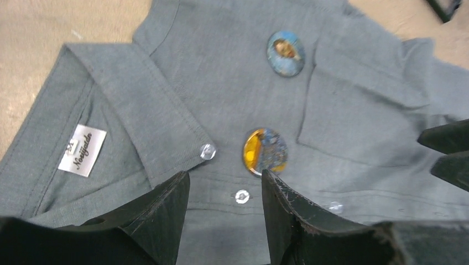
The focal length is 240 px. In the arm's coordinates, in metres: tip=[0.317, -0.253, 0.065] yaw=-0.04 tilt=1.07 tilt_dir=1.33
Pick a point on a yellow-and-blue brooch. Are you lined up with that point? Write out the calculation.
Yellow-and-blue brooch: at (264, 150)
Where the gripper would land if it went straight down: (209, 177)
Gap right in the picture: about 0.048 m
Gap up in the picture: about 0.023 m
Picture right, in the arm's axes = (cos(yaw), sin(yaw)) = (cos(-0.04), sin(-0.04)) = (0.999, -0.040)
Picture up, in the arm's axes = (-sin(yaw), cos(yaw)) = (0.040, 0.999)
Move = gap right * picture right + gap up * picture up = 0.048 * (0.999, -0.040) + 0.023 * (0.040, 0.999) = (0.049, 0.021) m
Target = tip + move = (0.317, -0.253) + (0.049, 0.021) = (0.366, -0.232) m
Length of the move = sqrt(0.049^2 + 0.021^2) = 0.053 m
Lined up (within 0.02 m)? 0.053 >= 0.02, so no
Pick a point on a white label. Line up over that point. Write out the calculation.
White label: at (82, 149)
Where the gripper would land if it went straight down: (209, 177)
Gap right in the picture: about -0.090 m
Gap up in the picture: about 0.016 m
Picture right, in the arm's axes = (cos(yaw), sin(yaw)) = (cos(-0.04), sin(-0.04)) = (0.999, -0.040)
Picture up, in the arm's axes = (-sin(yaw), cos(yaw)) = (0.040, 0.999)
Move = gap right * picture right + gap up * picture up = -0.090 * (0.999, -0.040) + 0.016 * (0.040, 0.999) = (-0.089, 0.020) m
Target = tip + move = (0.317, -0.253) + (-0.089, 0.020) = (0.228, -0.233) m
Length of the move = sqrt((-0.089)^2 + 0.020^2) = 0.091 m
Lined up before the move (within 0.02 m)? 0.091 >= 0.02, so no
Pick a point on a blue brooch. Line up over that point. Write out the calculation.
Blue brooch: at (286, 53)
Where the gripper would land if it went straight down: (209, 177)
Gap right in the picture: about 0.071 m
Gap up in the picture: about 0.120 m
Picture right, in the arm's axes = (cos(yaw), sin(yaw)) = (cos(-0.04), sin(-0.04)) = (0.999, -0.040)
Picture up, in the arm's axes = (-sin(yaw), cos(yaw)) = (0.040, 0.999)
Move = gap right * picture right + gap up * picture up = 0.071 * (0.999, -0.040) + 0.120 * (0.040, 0.999) = (0.076, 0.117) m
Target = tip + move = (0.317, -0.253) + (0.076, 0.117) = (0.393, -0.136) m
Length of the move = sqrt(0.076^2 + 0.117^2) = 0.140 m
Lined up before the move (within 0.02 m)? 0.140 >= 0.02, so no
